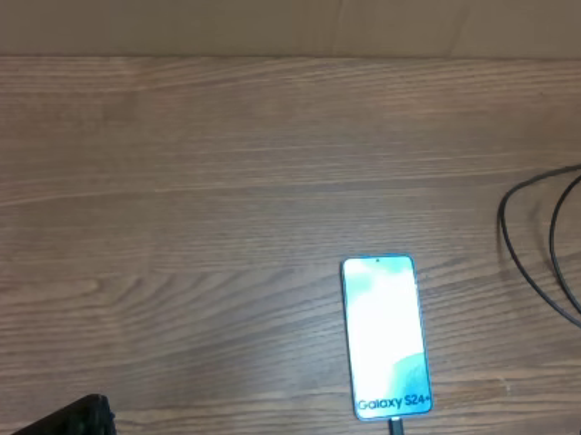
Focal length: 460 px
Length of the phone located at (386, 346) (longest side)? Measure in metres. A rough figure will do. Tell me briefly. The estimate for the length of the phone located at (386, 346) is 0.15 m.
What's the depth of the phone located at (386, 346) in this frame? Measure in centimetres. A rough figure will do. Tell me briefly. The camera sees the phone located at (386, 346) at a depth of 45 cm.
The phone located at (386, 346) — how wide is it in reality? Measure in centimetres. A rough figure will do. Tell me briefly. The phone located at (386, 346) is approximately 7 cm in width.
